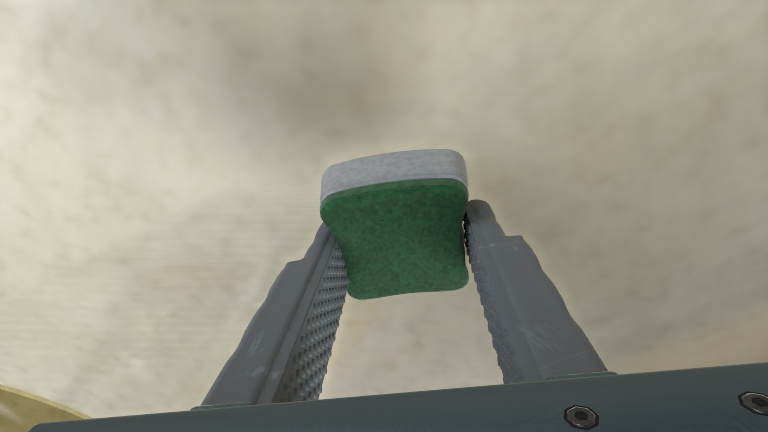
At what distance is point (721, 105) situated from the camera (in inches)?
9.03

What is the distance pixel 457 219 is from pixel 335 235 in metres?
0.05

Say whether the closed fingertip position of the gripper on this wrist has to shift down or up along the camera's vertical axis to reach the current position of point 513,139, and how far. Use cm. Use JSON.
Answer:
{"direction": "up", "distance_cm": 5.0}

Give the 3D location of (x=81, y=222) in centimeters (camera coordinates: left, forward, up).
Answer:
(21.1, 32.1, -0.5)

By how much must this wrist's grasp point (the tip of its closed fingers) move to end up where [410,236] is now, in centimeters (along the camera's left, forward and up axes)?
(0.0, -2.8, 0.0)

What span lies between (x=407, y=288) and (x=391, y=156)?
57 mm

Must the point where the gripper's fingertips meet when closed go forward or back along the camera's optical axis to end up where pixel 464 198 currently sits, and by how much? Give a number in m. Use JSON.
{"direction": "back", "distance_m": 0.040}

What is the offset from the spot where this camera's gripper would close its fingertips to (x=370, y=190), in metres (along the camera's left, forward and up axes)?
(0.015, -0.038, 0.017)

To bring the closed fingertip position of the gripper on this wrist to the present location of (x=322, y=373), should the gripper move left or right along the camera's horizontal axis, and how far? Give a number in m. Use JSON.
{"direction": "left", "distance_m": 0.028}

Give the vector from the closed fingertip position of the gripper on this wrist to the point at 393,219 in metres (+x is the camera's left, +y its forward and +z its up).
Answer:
(0.007, -0.033, 0.007)

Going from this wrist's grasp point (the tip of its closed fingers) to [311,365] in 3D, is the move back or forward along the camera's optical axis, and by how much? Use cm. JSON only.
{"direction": "back", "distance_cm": 8.3}

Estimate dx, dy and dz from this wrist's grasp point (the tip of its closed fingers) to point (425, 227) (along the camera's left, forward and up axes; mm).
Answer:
(-6, -31, 4)

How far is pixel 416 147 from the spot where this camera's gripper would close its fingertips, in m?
0.07

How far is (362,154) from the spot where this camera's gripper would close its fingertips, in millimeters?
76

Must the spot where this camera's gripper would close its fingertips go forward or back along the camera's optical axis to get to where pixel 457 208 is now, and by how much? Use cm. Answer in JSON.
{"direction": "back", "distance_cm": 3.8}

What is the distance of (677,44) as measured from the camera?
21.4cm

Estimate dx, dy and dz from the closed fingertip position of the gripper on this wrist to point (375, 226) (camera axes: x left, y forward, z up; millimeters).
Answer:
(14, -31, 4)

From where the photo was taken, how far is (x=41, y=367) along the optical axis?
44.8cm

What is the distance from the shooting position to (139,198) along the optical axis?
0.30 metres

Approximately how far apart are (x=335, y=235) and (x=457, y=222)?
0.05 metres
